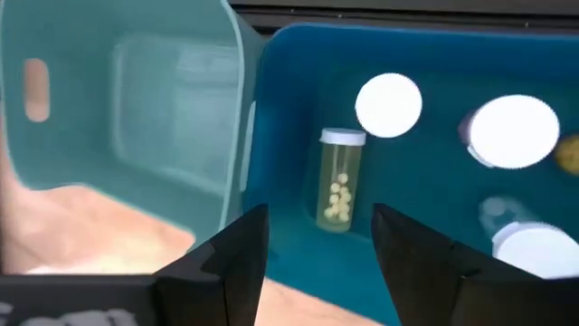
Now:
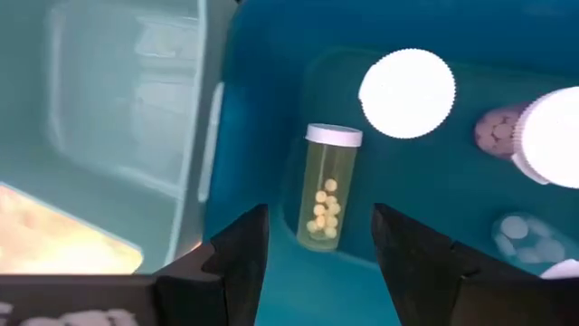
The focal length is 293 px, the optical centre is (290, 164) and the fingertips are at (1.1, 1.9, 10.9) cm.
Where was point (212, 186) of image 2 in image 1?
[248, 180]
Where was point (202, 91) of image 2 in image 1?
[241, 108]
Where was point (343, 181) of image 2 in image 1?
[352, 174]
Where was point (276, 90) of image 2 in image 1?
[296, 102]
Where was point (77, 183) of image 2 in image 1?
[137, 182]
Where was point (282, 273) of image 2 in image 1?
[303, 251]
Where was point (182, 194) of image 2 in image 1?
[228, 185]
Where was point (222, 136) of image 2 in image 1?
[255, 142]
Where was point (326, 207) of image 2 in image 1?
[339, 196]
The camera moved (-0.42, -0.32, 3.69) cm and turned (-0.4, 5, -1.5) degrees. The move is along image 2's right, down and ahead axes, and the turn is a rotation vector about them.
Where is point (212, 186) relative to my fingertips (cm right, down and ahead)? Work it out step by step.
Same point in image 1: (248, 180)
Lens distortion: small
Corrected for the turn = (248, 180) rotated by (0.4, -5, 1.5) degrees = (221, 177)
Shift in x = 221 - 212 = 9 px, too small to triangulate
Depth by eye ≈ 11.2 cm
Right of the camera = (x - centre x) × depth / focal length = (212 - 290) × 11.2 / 293 = -3.0 cm
Down from the camera = (y - centre y) × depth / focal length = (186 - 164) × 11.2 / 293 = 0.8 cm
From the fingertips = (right, down, depth) - fingertips = (-3.0, 0.8, 11.2) - (1.1, 1.9, 10.9) = (-4.1, -1.1, 0.3) cm
Between the fingers? maybe
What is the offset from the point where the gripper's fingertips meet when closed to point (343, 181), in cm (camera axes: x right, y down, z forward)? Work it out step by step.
Same point in image 1: (352, 174)
Lens distortion: small
Corrected for the turn = (352, 174) rotated by (0.4, -5, 1.5) degrees = (325, 173)
Shift in x = 325 - 343 = -18 px
Pixels from centre = 325 - 290 = 35 px
Depth = (focal length × move right - pixels from centre × move ahead) / shift = (293 × (-0.42) - 35 × 3.69) / (-18) = (-123.06 - 129.15) / (-18) = -252.21 / (-18) = 14.0 cm
Right of the camera = (x - centre x) × depth / focal length = (343 - 290) × 14.0 / 293 = 2.5 cm
Down from the camera = (y - centre y) × depth / focal length = (181 - 164) × 14.0 / 293 = 0.8 cm
From the fingertips = (right, down, depth) - fingertips = (2.5, 0.8, 14.0) - (1.1, 1.9, 10.9) = (1.4, -1.1, 3.1) cm
Between the fingers? no
